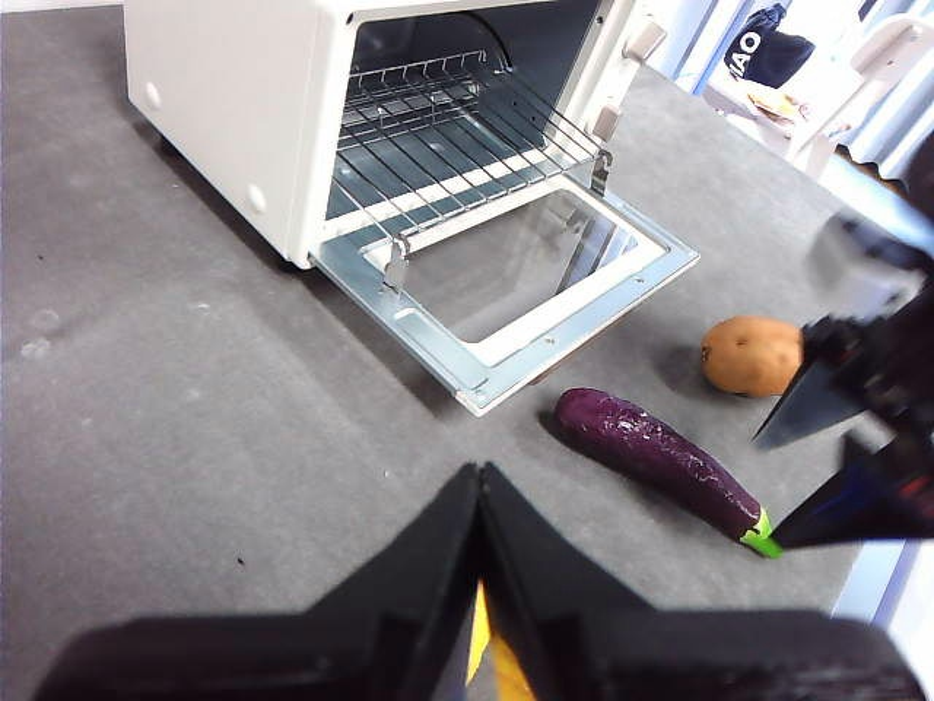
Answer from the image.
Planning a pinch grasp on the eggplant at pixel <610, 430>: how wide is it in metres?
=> 0.037 metres
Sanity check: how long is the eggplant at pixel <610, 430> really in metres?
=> 0.154 metres
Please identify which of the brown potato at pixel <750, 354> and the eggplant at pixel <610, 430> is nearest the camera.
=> the eggplant
